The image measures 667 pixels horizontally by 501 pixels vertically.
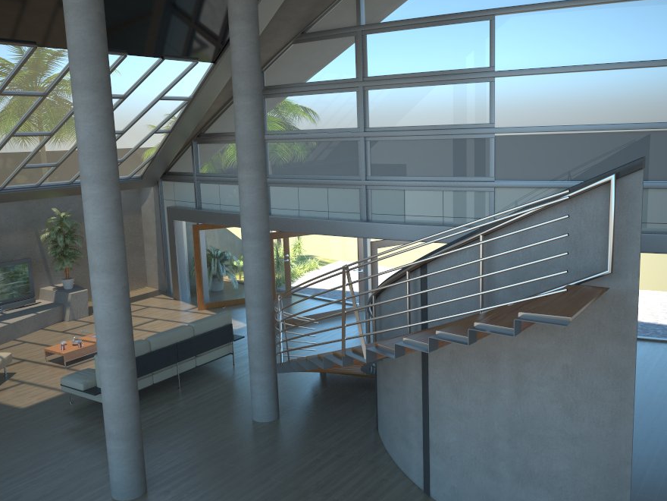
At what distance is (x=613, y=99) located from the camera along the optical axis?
10022 mm

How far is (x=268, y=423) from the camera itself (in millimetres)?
9278

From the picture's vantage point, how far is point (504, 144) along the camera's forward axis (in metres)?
10.9

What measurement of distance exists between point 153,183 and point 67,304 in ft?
11.9

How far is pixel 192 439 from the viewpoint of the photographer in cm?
889

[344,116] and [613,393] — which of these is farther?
[344,116]

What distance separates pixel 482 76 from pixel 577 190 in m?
6.09

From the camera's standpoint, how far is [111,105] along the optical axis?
6.89 metres

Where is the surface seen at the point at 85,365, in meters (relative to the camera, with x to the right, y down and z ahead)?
(-4.37, 2.02, 12.00)

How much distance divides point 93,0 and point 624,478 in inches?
257

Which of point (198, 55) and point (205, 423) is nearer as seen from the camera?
point (205, 423)

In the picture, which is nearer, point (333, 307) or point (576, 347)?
point (576, 347)

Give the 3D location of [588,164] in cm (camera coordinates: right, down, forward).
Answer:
(397, -134, 1035)

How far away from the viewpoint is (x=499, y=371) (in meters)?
6.15

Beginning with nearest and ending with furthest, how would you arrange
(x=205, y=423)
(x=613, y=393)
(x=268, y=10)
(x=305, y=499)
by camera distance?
(x=613, y=393)
(x=305, y=499)
(x=205, y=423)
(x=268, y=10)

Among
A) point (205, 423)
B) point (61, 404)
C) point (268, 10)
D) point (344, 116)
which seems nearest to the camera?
point (205, 423)

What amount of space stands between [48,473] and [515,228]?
6.20 meters

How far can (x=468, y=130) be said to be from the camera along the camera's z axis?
11.1 metres

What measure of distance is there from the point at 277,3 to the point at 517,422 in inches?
315

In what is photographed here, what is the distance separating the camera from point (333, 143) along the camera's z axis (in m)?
12.7

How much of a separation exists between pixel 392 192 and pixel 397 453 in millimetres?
5473

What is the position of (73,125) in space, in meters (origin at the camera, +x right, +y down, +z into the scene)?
(-4.69, -2.25, 12.28)

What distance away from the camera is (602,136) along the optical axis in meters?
10.2
